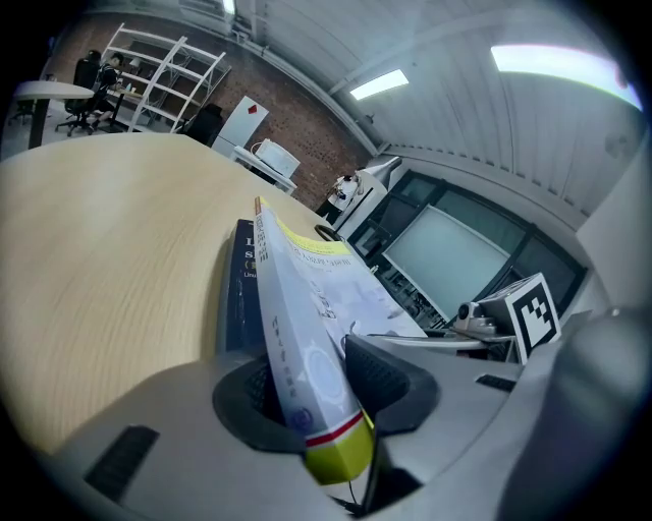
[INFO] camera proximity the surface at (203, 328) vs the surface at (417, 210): the surface at (203, 328)
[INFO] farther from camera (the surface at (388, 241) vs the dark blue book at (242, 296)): the surface at (388, 241)
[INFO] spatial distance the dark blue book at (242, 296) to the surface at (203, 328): 5 cm
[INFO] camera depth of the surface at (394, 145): 285 cm
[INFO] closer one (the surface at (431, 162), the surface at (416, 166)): the surface at (431, 162)
